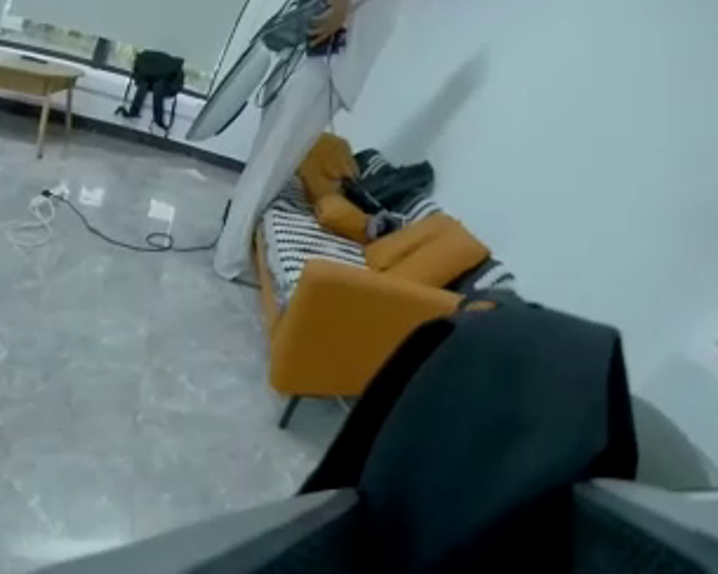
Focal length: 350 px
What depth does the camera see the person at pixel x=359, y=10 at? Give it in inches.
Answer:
approx. 44.6in
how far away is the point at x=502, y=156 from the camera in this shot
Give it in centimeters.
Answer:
approx. 129.2cm
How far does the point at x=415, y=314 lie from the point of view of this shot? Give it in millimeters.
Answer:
approx. 924mm
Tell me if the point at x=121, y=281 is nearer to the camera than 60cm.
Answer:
no
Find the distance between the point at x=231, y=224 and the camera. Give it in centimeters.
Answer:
approx. 145.0cm
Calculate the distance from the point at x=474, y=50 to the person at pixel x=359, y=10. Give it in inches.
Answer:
approx. 30.7in
